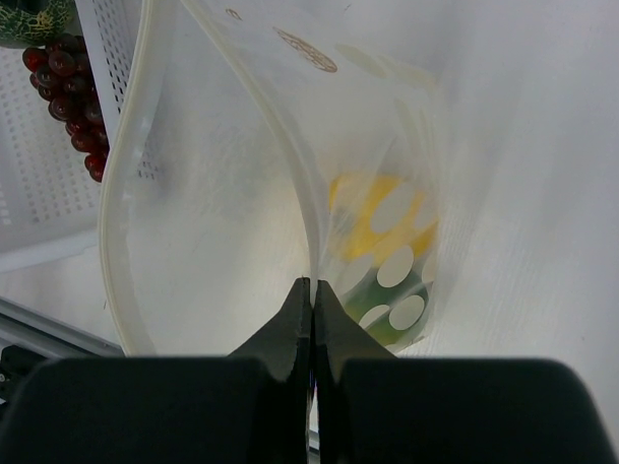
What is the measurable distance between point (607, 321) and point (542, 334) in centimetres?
5.1

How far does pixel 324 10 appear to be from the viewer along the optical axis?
0.356 m

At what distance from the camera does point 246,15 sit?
36.7 cm

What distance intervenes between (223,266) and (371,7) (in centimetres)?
27.8

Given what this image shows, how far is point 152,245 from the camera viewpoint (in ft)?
1.385

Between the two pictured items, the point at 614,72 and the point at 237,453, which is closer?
the point at 237,453

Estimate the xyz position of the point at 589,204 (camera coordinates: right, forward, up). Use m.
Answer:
(0.228, 0.318, 0.022)

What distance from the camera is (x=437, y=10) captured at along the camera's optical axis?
332mm

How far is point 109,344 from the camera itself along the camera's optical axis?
454mm

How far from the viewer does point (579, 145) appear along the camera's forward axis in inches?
12.41

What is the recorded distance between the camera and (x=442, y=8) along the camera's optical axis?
0.331 metres

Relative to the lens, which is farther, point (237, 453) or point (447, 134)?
point (447, 134)

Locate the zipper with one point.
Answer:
(106, 214)

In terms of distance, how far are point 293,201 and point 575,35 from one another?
0.269m

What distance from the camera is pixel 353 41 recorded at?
35.2cm

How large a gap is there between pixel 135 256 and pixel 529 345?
394mm

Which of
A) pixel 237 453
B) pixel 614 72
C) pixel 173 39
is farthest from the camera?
pixel 173 39

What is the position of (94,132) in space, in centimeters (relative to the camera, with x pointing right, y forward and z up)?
(-19.8, 36.8, 9.2)
